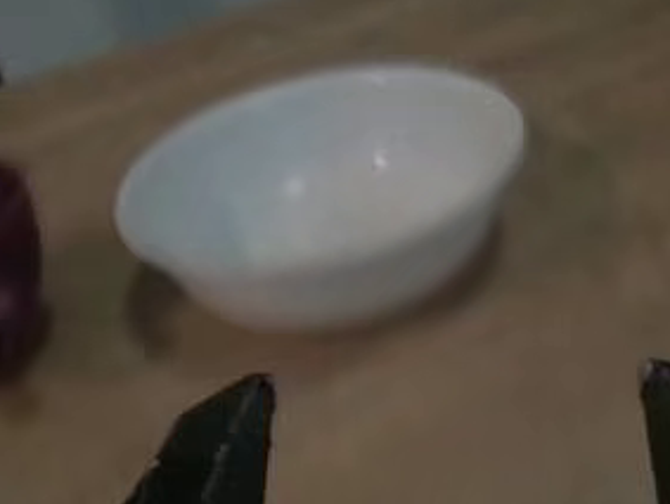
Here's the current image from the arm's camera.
> Depth to the spot at pixel (337,389), please. Report lengths in millimetres. No need to be exact. Format: JSON
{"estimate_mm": 333}
> Depth of the spot at pixel (287,100) from the viewer in millimetres? No need to be exact. Format: JSON
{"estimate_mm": 417}
> Under 800 mm from the camera, the spot at pixel (245,322)? Format: JSON
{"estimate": true}
> how far is it the spot at pixel (666,396) to the spot at pixel (280,240)
Report lengths in millimetres. No need to be exact. Format: JSON
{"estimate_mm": 312}
> Can you see whether the spot at pixel (666,396) or the spot at pixel (403,472) is farther from the camera? Format: JSON
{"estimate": "spot at pixel (403,472)"}
> Camera-to-spot at pixel (585,230) range in millimetres? No need to be exact. Format: JSON
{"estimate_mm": 387}
